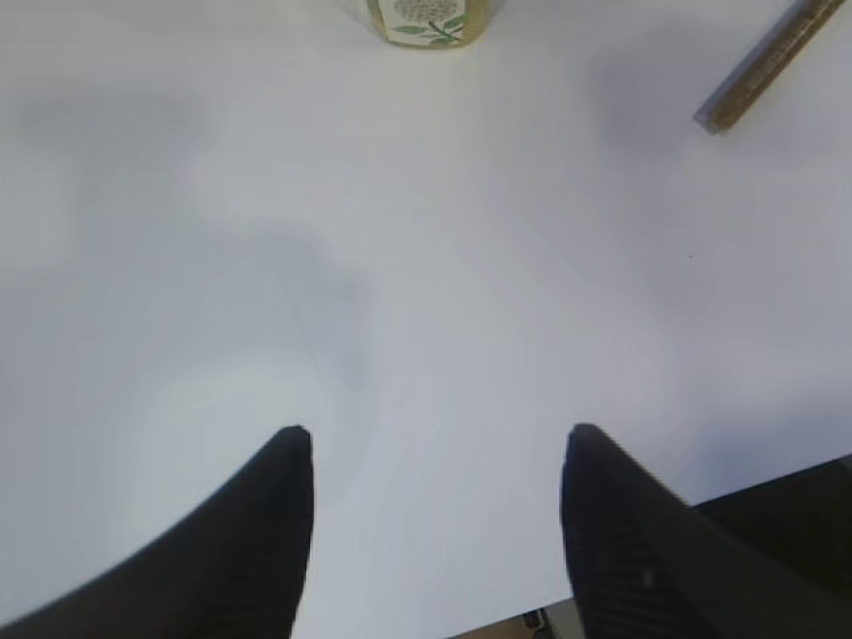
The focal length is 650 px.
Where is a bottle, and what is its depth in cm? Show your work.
Position in the image: (409, 23)
Edge pixels: (376, 23), (485, 23)
Span in pixels = 485 - 376 = 109 px
Real span ≈ 5.5 cm
Depth = focal length × real span / span in pixels = 650 × 5.5 / 109 = 32.8 cm
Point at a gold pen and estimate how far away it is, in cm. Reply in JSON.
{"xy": [774, 63], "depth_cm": 33.0}
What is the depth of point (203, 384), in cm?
34.6
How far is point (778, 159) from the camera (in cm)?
34.0
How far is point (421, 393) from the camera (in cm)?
34.2
